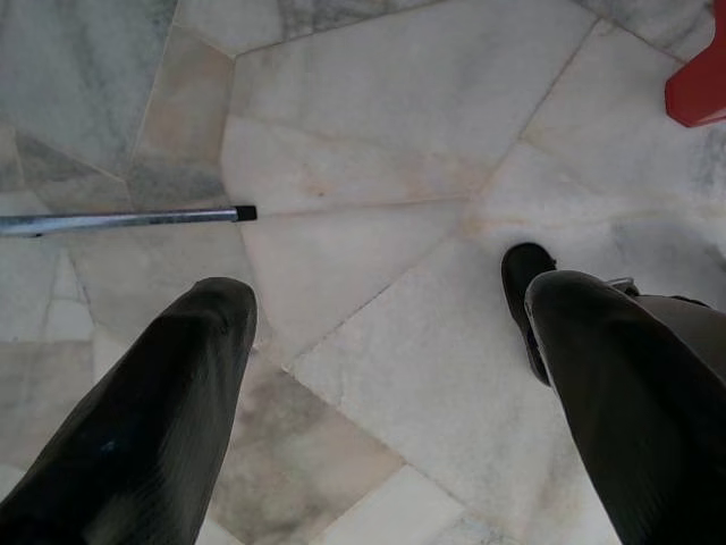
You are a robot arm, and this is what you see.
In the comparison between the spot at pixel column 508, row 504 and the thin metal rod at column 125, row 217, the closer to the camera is the thin metal rod at column 125, row 217.
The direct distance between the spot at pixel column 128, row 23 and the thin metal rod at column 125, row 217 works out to 0.35 m.
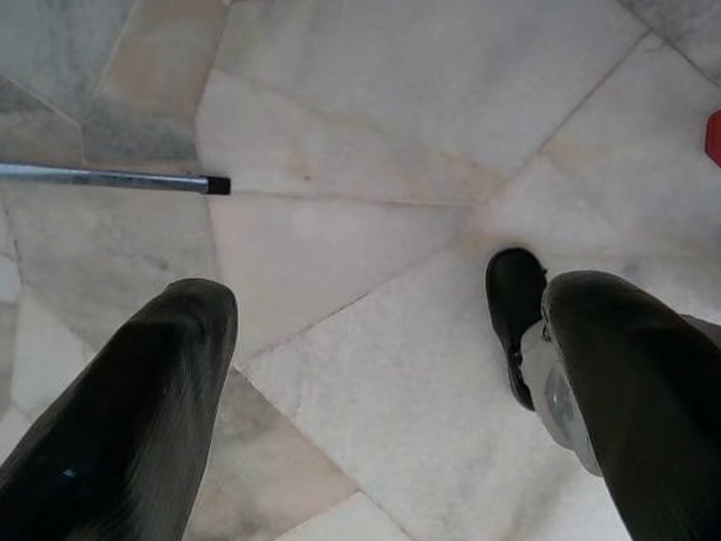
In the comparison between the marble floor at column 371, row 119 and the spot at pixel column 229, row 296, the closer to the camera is the spot at pixel column 229, row 296.
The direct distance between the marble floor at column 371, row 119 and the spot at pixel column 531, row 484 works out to 0.50 m.
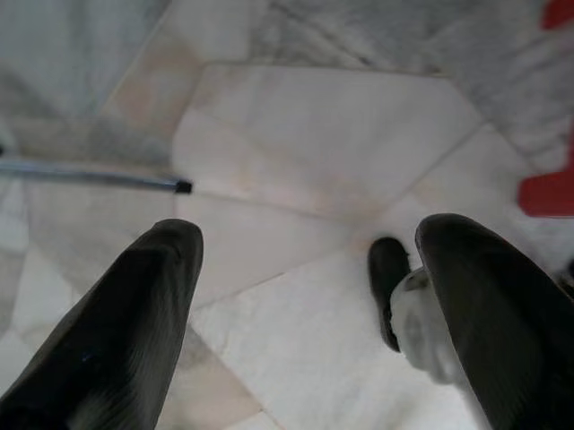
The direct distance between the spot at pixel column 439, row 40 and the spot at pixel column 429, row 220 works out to 0.60 m.
